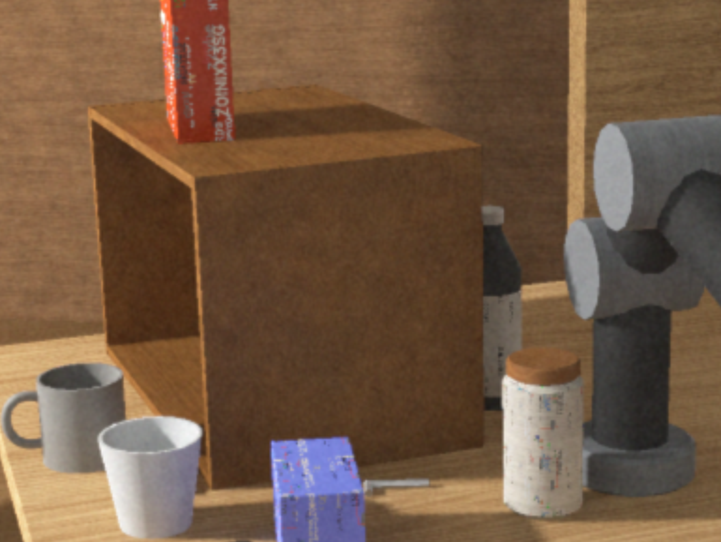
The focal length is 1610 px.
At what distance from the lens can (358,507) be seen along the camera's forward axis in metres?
1.260

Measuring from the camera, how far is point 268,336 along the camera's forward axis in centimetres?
143.6

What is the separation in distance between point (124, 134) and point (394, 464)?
43.3cm

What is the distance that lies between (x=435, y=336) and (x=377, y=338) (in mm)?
58

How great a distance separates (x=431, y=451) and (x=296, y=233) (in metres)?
0.258

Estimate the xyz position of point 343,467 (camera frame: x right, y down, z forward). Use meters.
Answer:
(-0.014, 0.160, 1.306)

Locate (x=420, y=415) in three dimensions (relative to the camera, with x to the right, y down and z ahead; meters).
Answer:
(0.056, 0.135, 1.510)

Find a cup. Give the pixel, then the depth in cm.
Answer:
[152,477], 132.8 cm

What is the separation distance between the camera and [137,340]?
1853mm

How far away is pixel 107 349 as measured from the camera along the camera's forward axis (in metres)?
1.843

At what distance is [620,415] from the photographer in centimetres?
142.8

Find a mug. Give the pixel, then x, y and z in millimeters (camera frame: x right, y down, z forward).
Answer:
(72, 415), at (-269, 135, 1481)

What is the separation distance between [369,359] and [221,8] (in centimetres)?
35.7

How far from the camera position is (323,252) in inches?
56.53

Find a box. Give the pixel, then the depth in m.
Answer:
(195, 21), 1.507 m

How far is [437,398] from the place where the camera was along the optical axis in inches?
59.55

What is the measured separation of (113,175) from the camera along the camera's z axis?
1.797 metres
